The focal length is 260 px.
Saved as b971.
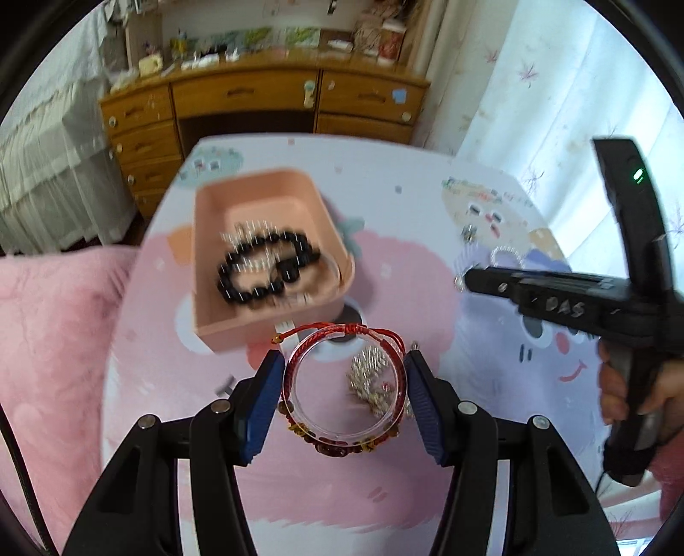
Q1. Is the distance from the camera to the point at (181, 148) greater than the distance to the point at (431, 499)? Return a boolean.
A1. true

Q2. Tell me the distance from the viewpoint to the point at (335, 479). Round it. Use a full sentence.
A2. The point at (335, 479) has a depth from the camera of 7in.

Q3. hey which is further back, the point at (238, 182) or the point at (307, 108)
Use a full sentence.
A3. Between the point at (238, 182) and the point at (307, 108), the more distant from the lens is the point at (307, 108).

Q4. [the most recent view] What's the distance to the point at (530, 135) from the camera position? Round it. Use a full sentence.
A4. The point at (530, 135) is at a depth of 16in.

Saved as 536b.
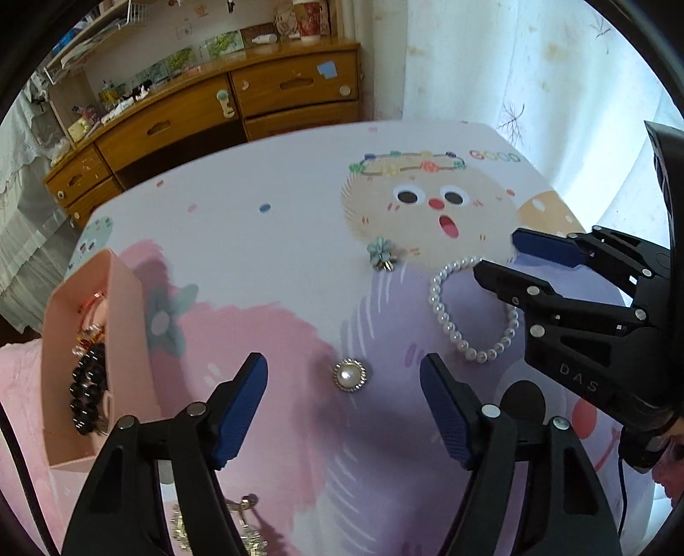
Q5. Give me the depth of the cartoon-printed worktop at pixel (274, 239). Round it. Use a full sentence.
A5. The camera sees the cartoon-printed worktop at pixel (274, 239) at a depth of 8in.

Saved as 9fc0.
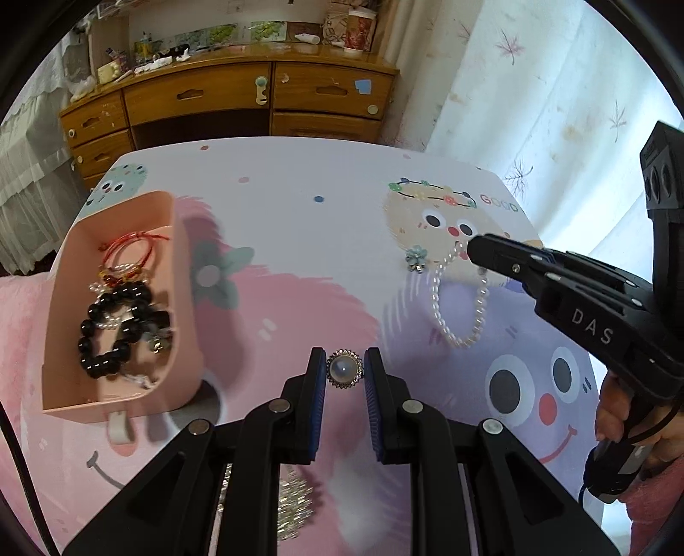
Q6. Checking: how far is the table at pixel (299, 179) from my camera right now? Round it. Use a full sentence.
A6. From the viewpoint of this photo, the table at pixel (299, 179) is 11in away.

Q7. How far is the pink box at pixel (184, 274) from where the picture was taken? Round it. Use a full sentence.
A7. The pink box at pixel (184, 274) sits 7in from the camera.

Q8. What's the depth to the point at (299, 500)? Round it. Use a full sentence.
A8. The distance between the lens and the point at (299, 500) is 5in.

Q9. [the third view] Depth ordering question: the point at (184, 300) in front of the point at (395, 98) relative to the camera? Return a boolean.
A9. true

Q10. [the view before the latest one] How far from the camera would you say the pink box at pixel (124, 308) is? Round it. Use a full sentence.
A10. In camera coordinates, the pink box at pixel (124, 308) has a depth of 6in.

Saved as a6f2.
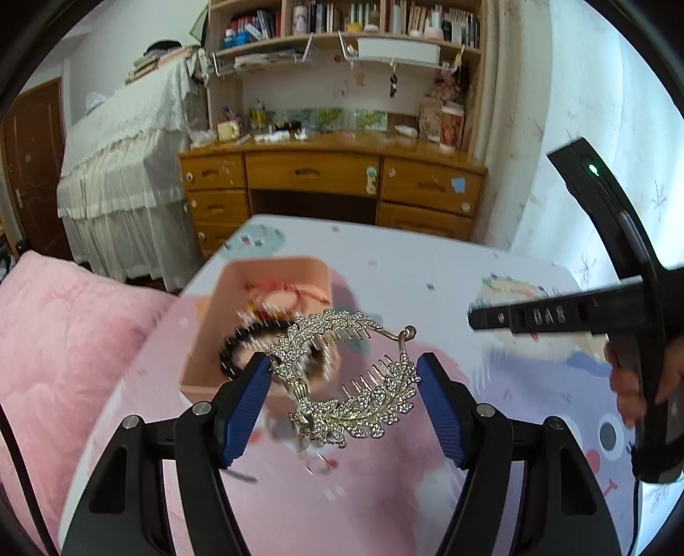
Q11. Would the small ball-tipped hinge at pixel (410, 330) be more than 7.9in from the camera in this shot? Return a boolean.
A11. false

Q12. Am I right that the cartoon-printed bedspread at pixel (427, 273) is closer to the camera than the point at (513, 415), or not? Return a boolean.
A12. false

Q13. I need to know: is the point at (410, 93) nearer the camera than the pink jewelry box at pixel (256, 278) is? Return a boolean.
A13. false

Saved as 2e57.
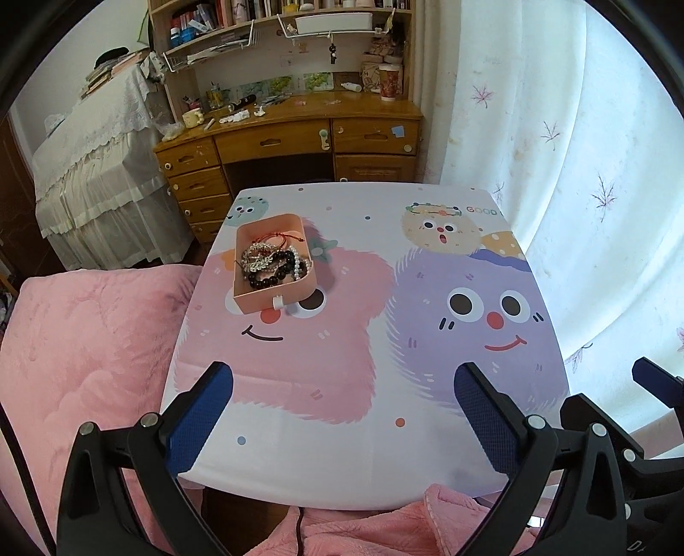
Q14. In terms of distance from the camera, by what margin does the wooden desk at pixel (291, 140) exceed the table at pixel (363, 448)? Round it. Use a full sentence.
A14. Seen from the camera, the wooden desk at pixel (291, 140) lies further off than the table at pixel (363, 448) by about 24in.

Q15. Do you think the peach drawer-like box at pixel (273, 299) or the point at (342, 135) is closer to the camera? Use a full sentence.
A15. When the peach drawer-like box at pixel (273, 299) and the point at (342, 135) are compared by distance to the camera, the closer is the peach drawer-like box at pixel (273, 299).

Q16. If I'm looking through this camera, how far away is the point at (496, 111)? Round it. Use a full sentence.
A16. Relative to the camera, the point at (496, 111) sits at a depth of 18in.

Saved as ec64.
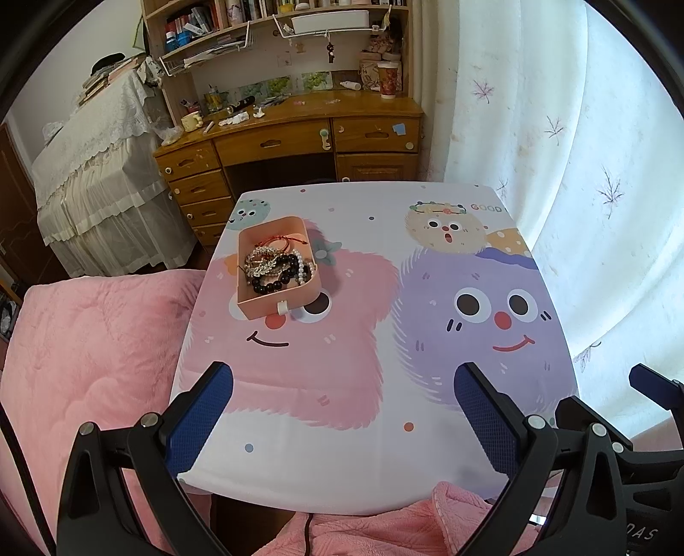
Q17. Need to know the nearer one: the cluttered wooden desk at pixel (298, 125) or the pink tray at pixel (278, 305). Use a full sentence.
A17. In the comparison between the cluttered wooden desk at pixel (298, 125) and the pink tray at pixel (278, 305), the closer to the camera is the pink tray.

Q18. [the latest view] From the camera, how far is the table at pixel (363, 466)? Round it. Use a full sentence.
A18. The image puts the table at pixel (363, 466) at a depth of 11in.

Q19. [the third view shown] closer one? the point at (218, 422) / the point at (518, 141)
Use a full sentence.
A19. Measured from the camera, the closer of the point at (218, 422) and the point at (518, 141) is the point at (218, 422).

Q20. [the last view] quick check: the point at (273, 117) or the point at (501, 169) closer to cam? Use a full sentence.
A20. Comparing the point at (273, 117) with the point at (501, 169), the nearer to the camera is the point at (501, 169).

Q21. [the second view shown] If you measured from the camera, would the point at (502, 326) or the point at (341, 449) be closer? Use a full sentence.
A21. Of the point at (502, 326) and the point at (341, 449), the one in front from the camera's view is the point at (341, 449).

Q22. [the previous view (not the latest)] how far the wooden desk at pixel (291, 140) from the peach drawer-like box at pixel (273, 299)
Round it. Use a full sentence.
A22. A straight line from the wooden desk at pixel (291, 140) to the peach drawer-like box at pixel (273, 299) would be 32in long.

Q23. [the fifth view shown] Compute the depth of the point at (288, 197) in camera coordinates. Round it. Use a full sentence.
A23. The point at (288, 197) has a depth from the camera of 24in.

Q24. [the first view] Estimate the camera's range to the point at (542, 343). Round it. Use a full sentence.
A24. Along the camera's viewing axis, the point at (542, 343) is 10in out.

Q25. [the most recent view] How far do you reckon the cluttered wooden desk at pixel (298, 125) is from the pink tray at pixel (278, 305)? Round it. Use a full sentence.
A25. Between the cluttered wooden desk at pixel (298, 125) and the pink tray at pixel (278, 305), the distance is 31in.

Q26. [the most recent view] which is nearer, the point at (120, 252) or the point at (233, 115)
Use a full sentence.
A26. Of the point at (120, 252) and the point at (233, 115), the lower depth value goes to the point at (233, 115).

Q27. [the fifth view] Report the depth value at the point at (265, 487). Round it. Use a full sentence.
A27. The point at (265, 487) has a depth from the camera of 10in.

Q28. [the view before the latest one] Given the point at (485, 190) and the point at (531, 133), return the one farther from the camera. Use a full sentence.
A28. Looking at the point at (485, 190) and the point at (531, 133), the one further back is the point at (485, 190).

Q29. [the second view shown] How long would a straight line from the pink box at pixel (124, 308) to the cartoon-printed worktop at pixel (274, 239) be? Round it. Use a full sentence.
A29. The 3D distance between the pink box at pixel (124, 308) and the cartoon-printed worktop at pixel (274, 239) comes to 5in.

